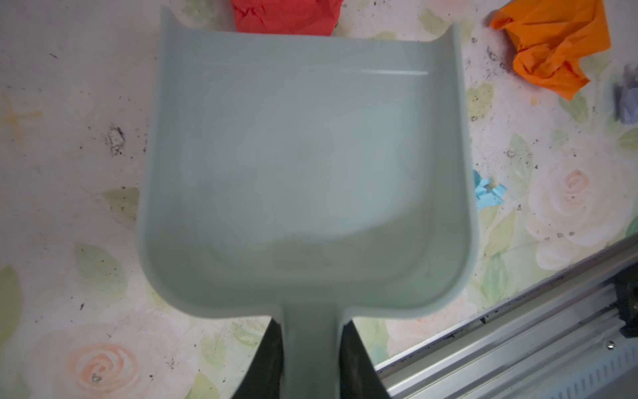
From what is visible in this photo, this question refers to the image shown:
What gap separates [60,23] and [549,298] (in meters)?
0.480

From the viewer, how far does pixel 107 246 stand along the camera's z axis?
0.533 feet

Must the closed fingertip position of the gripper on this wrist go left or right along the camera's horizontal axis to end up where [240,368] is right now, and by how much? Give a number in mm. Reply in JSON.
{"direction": "left", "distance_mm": 58}

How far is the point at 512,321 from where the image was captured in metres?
0.235

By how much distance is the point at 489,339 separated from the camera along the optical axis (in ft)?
0.761

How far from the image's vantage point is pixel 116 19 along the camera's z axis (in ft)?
0.499

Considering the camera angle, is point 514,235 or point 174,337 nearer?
point 174,337

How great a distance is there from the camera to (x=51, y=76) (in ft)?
0.487

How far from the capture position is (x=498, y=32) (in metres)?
0.201

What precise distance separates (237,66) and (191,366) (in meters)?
0.210

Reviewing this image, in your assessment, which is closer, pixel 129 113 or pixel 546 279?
pixel 129 113

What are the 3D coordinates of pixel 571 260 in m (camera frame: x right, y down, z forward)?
(0.277, 0.068, 0.238)

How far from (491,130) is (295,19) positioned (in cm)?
19.5

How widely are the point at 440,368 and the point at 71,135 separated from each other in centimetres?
36.2

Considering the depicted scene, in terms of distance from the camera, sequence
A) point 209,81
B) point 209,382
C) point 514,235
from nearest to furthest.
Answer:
point 209,81
point 209,382
point 514,235

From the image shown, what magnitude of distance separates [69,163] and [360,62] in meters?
0.199

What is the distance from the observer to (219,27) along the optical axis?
0.533 ft

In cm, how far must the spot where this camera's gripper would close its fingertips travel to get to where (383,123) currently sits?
8.8

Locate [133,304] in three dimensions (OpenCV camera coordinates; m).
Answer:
(-0.134, 0.079, 0.169)

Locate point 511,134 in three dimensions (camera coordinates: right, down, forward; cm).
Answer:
(19.0, -5.1, 21.2)

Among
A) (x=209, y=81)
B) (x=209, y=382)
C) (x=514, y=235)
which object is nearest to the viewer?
(x=209, y=81)

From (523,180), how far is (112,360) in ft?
1.260

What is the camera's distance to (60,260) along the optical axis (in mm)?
158

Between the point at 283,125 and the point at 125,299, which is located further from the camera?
the point at 125,299

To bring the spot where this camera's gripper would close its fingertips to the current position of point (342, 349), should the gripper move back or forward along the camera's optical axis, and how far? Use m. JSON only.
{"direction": "back", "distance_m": 0.020}

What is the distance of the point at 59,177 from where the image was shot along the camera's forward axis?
15.4cm

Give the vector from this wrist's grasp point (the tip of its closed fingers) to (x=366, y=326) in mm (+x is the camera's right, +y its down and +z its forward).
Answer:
(51, 63, 109)
